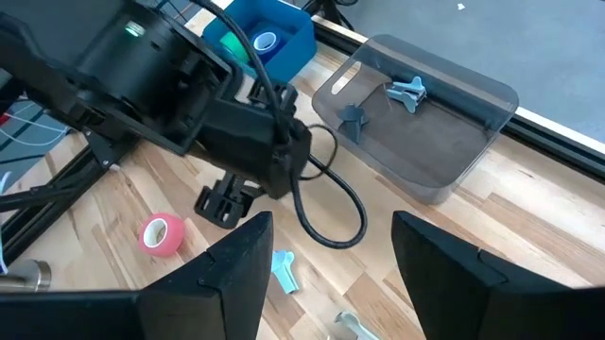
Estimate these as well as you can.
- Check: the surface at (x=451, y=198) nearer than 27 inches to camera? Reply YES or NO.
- YES.
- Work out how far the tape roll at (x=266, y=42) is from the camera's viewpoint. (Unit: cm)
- About 55 centimetres.
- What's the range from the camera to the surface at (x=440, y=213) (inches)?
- About 14 inches.
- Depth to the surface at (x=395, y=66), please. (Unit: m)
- About 0.42 metres.
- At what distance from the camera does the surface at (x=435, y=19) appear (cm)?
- About 157 centimetres.
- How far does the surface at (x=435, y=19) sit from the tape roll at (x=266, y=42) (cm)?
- About 137 centimetres.
